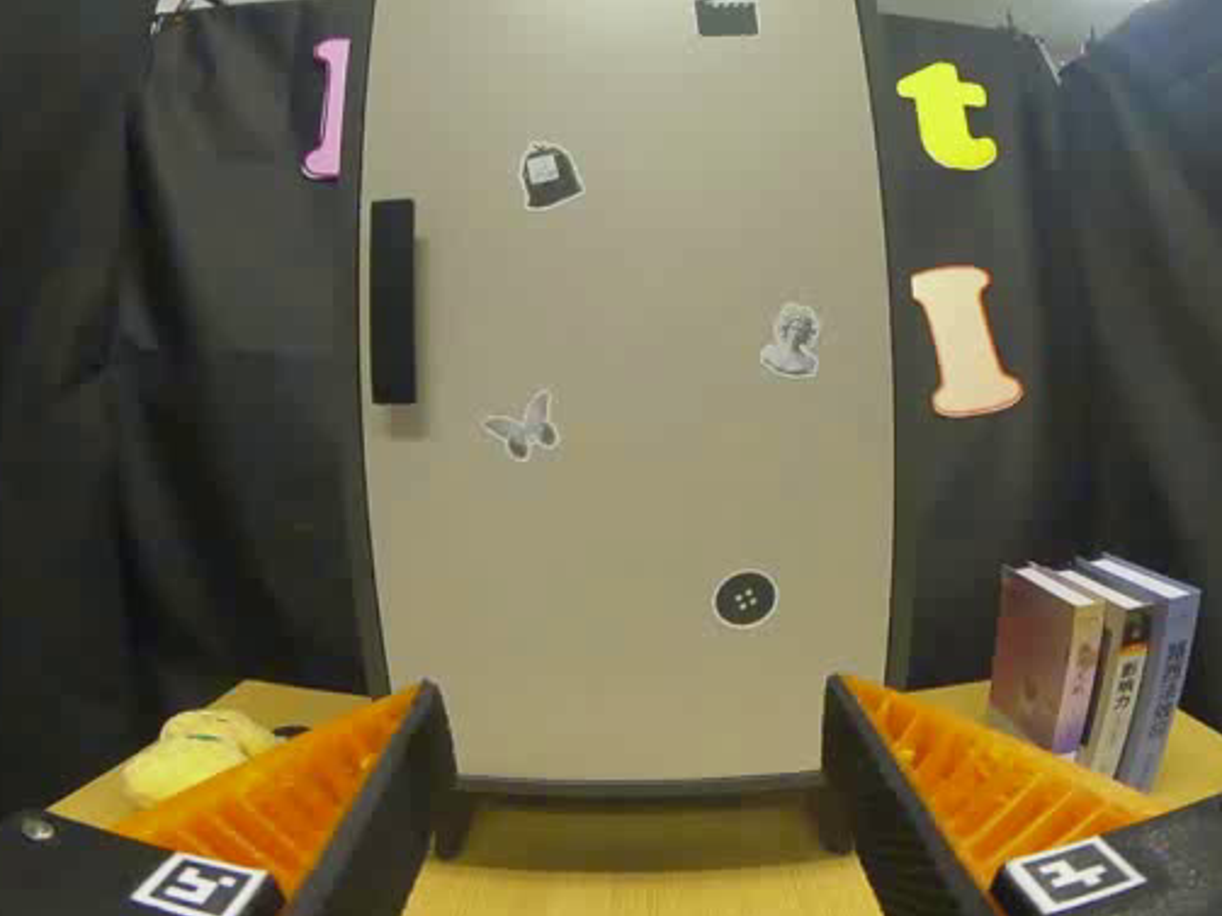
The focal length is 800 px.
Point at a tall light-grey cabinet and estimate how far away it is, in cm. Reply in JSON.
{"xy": [628, 329], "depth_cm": 49.6}
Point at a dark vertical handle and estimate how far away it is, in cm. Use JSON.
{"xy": [394, 302], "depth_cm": 47.5}
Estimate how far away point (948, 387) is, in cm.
122.6
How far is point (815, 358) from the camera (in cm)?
49.3
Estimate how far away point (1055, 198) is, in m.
1.261
